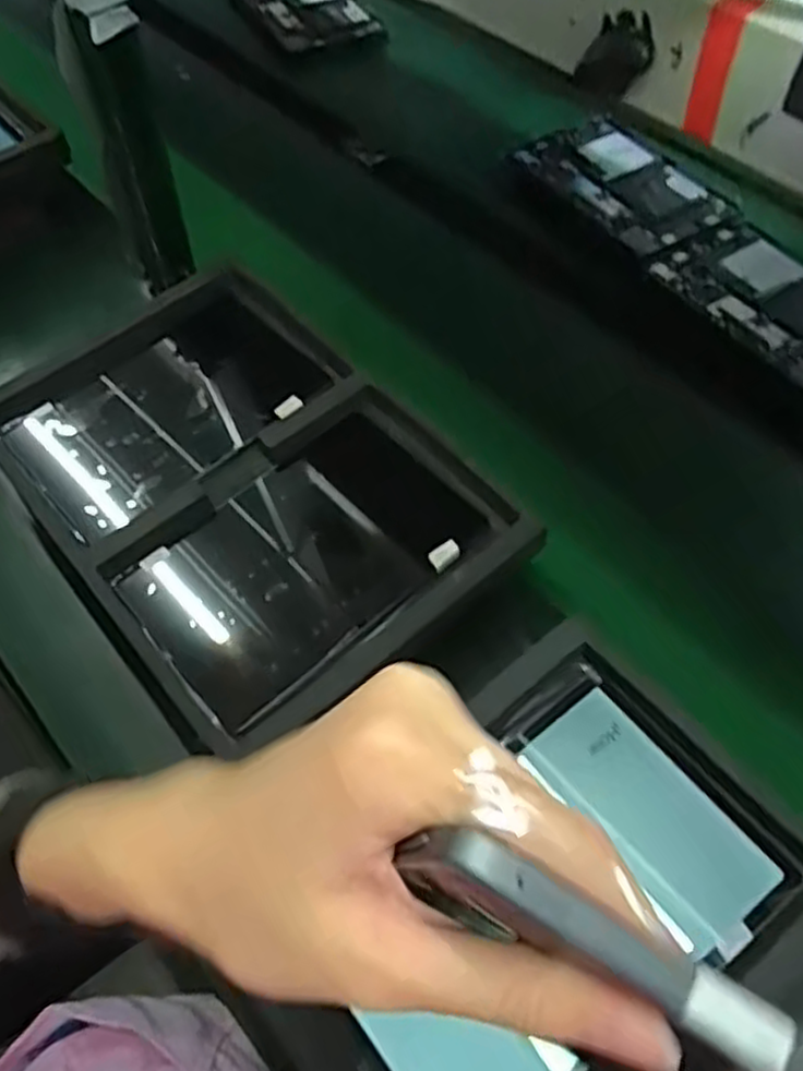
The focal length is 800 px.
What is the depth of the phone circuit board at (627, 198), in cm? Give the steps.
Edges: (513, 156), (741, 221)
Real span ≈ 29.9 cm
Span in the image = √((741 - 513)² + (221 - 156)²) = 237 px
Depth = focal length × real span / span in the image = 800 × 29.9 / 237 = 100.9 cm
